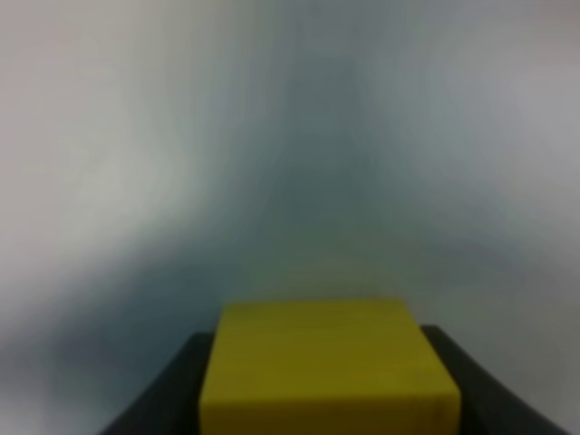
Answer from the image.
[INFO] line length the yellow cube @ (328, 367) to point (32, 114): 80mm
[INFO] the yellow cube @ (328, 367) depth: 108mm
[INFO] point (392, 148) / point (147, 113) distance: 54mm
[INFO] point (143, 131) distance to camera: 118mm
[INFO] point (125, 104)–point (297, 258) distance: 50mm
